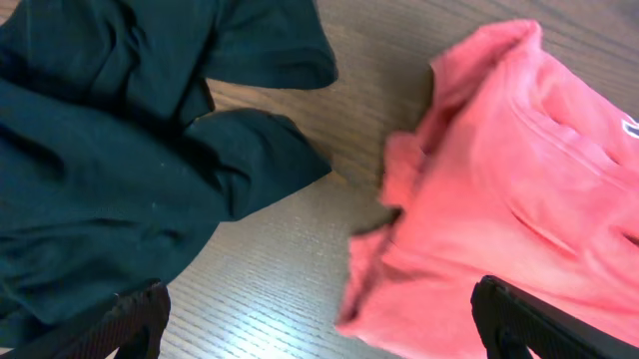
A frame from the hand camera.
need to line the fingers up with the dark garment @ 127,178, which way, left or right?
Left, that's it.
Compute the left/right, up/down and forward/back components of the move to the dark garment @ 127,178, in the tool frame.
The gripper should go 0.146 m left, 0.033 m down and 0.147 m forward.
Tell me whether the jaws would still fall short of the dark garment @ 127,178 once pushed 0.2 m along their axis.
No
